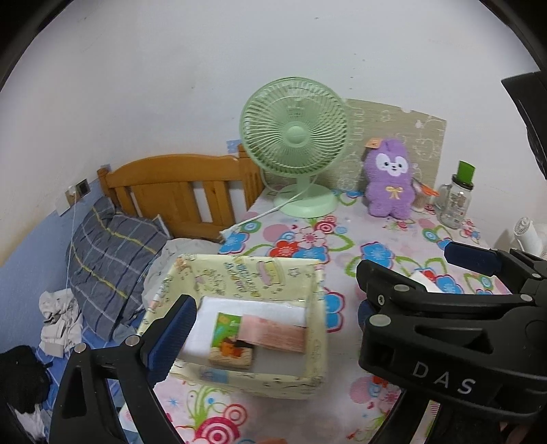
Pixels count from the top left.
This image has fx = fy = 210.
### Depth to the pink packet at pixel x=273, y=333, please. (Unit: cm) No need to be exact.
25cm

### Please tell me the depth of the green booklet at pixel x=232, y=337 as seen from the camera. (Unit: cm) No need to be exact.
24cm

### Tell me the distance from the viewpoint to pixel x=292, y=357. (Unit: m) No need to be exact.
0.24m

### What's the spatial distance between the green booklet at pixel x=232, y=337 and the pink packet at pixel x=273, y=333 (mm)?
53mm

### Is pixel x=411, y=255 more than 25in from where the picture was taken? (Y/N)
N

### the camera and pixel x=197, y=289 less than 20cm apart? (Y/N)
N

